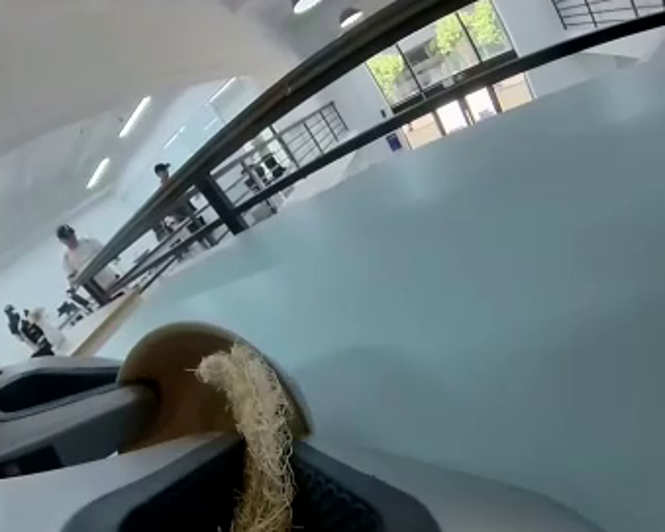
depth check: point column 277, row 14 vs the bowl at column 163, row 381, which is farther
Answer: point column 277, row 14
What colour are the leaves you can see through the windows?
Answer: Bright green
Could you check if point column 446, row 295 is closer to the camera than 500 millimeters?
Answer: yes
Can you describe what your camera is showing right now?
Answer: My gripper is holding a fibrous object beside a round brown item, with a pale surface, railings, people and large windows in a bright indoor space beyond.
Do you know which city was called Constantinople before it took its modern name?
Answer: Istanbul was formerly called Constantinople.
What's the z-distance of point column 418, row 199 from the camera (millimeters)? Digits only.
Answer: 372
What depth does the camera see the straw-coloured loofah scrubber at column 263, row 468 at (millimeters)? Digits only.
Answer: 83
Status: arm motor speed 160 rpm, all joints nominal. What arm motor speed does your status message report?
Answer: 160 rpm
